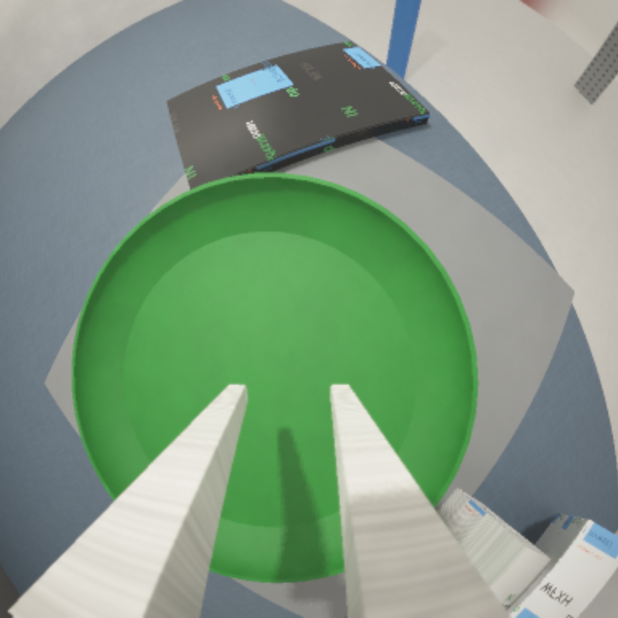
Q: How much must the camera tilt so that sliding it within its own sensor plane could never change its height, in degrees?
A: 11
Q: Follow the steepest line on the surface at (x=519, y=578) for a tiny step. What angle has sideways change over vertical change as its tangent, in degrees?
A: 90
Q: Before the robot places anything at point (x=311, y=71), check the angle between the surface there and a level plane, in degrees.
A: 0
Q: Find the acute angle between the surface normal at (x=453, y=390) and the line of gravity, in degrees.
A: 50
